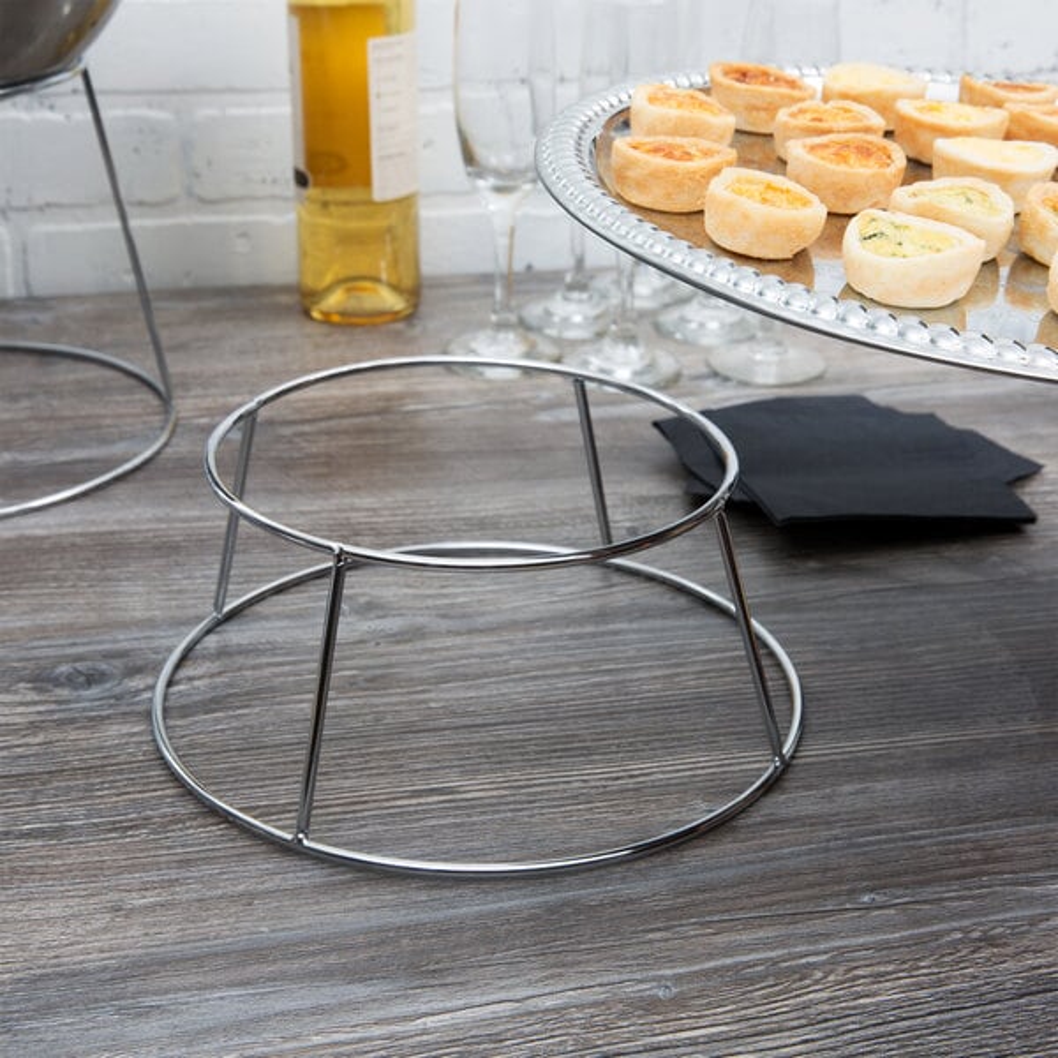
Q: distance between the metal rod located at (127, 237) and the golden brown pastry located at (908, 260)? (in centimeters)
Close to 47.6 centimeters.

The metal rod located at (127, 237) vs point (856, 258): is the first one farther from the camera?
Yes

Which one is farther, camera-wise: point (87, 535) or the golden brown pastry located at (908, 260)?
It would be point (87, 535).

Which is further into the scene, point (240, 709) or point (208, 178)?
That's point (208, 178).

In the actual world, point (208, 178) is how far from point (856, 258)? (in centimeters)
Somewhere around 61.4 centimeters.

